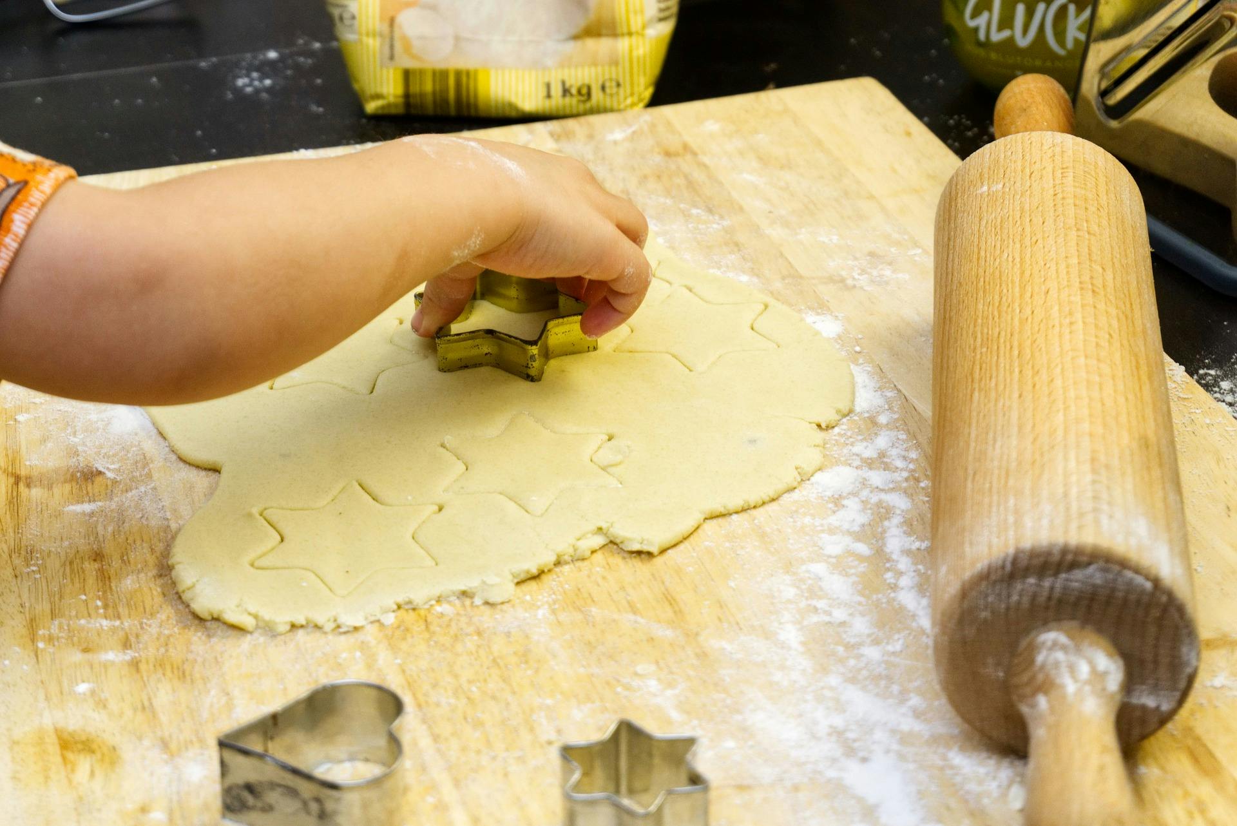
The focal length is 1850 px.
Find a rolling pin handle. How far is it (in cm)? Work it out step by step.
Location: (1033, 107)
Endpoints: (993, 110), (1073, 105)
Size in pixels = sqrt((1073 - 993)^2 + (110 - 105)^2) = 80 px
True size ≈ 3.1 cm
Distance = focal length * true size / size in pixels = 1850 * 3.1 / 80 = 71.7 cm
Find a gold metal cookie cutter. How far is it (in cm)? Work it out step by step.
Location: (508, 343)
Endpoints: (434, 341), (579, 319)
Size in pixels = sqrt((579 - 434)^2 + (341 - 319)^2) = 147 px
True size ≈ 5.6 cm
Distance = focal length * true size / size in pixels = 1850 * 5.6 / 147 = 70.5 cm
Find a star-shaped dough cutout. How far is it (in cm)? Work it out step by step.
Location: (348, 539)
Endpoints: (254, 562), (437, 509)
Size in pixels = sqrt((437 - 254)^2 + (562 - 509)^2) = 191 px
True size ≈ 6.4 cm
Distance = focal length * true size / size in pixels = 1850 * 6.4 / 191 = 62.0 cm
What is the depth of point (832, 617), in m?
0.596
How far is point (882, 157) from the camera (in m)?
0.844
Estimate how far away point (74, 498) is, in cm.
64.8
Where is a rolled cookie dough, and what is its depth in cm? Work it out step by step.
Location: (496, 455)
Endpoints: (180, 535), (848, 371)
Size in pixels = sqrt((848 - 180)^2 + (535 - 371)^2) = 688 px
True size ≈ 24.4 cm
Distance = focal length * true size / size in pixels = 1850 * 24.4 / 688 = 65.6 cm
